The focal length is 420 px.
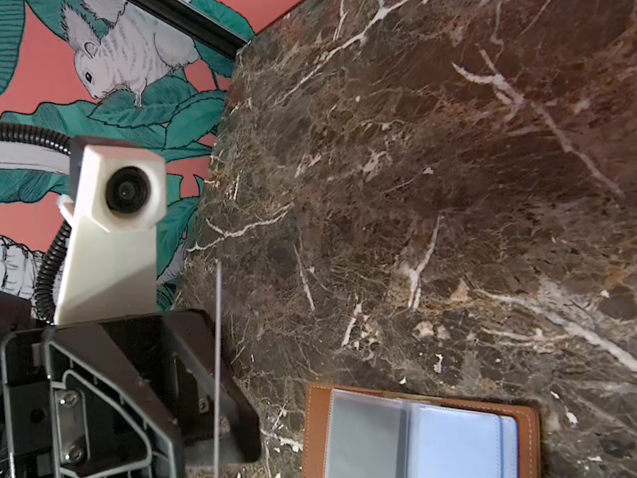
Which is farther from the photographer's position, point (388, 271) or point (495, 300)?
point (388, 271)

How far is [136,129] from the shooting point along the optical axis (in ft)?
2.305

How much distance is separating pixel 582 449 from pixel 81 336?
0.855 feet

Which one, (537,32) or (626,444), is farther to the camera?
(537,32)

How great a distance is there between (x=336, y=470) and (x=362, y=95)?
340mm

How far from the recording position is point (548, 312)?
289mm

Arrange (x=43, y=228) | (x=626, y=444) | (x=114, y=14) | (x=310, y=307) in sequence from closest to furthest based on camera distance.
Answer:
(x=626, y=444) → (x=310, y=307) → (x=43, y=228) → (x=114, y=14)

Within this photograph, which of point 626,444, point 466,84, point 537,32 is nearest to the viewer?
point 626,444

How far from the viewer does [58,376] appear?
0.477ft

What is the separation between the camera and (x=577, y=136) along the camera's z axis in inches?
12.22

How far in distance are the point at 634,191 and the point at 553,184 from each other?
1.56 inches

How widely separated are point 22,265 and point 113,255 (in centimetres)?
55.5

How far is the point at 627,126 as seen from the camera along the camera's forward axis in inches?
11.54

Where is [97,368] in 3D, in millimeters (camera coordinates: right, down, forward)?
(-79, 43, 134)

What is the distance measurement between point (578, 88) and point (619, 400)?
176 millimetres

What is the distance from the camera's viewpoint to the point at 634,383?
252 mm

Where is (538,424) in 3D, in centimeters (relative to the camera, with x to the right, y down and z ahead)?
(12.0, 10.0, 27.3)

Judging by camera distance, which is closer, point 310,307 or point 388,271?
point 388,271

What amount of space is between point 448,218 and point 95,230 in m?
0.266

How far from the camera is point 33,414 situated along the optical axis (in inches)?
6.08

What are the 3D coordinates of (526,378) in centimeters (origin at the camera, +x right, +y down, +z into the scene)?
(11.8, 7.9, 28.5)

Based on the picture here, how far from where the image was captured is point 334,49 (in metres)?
0.541

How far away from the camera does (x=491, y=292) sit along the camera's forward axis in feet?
1.038
